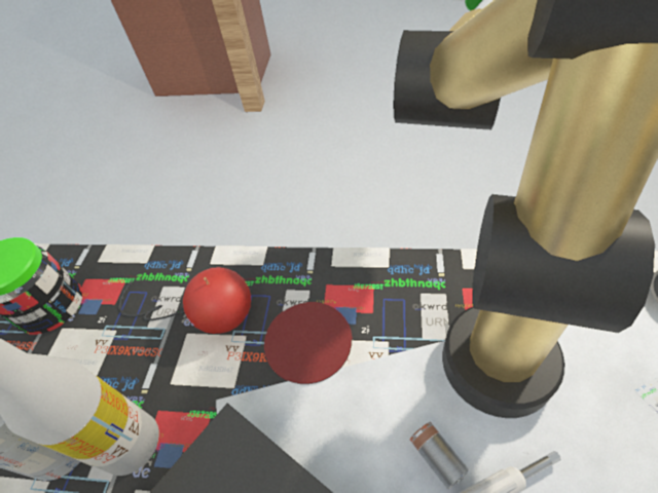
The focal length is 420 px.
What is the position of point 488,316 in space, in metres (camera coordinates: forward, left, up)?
(0.351, -0.132, -0.058)

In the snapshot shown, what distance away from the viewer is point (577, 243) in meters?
0.254

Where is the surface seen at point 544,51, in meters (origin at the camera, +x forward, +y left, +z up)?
(0.209, -0.106, 0.096)

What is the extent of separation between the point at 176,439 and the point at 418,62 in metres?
0.428

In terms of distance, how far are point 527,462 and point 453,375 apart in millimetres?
96

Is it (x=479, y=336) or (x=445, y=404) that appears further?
(x=445, y=404)

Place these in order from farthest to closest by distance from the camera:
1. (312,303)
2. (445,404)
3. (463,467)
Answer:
(312,303) > (445,404) > (463,467)

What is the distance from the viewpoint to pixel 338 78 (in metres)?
1.974

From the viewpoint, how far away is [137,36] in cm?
180.4

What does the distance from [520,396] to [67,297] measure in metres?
0.515

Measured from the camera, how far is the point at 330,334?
0.479m

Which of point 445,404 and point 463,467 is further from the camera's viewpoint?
point 445,404

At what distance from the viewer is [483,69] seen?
297mm

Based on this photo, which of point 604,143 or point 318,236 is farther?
point 318,236

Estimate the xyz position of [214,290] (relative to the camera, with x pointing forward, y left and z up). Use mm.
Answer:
(455, 123, -47)

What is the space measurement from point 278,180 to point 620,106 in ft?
4.658

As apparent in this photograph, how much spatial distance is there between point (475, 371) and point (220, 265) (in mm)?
337

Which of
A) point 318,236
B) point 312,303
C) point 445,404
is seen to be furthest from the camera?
point 318,236

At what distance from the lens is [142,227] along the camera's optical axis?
1491 millimetres

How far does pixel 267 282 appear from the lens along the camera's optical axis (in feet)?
1.762

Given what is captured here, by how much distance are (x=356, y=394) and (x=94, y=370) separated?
300 millimetres

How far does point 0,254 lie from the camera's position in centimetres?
47.8

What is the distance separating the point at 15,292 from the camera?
18.23 inches
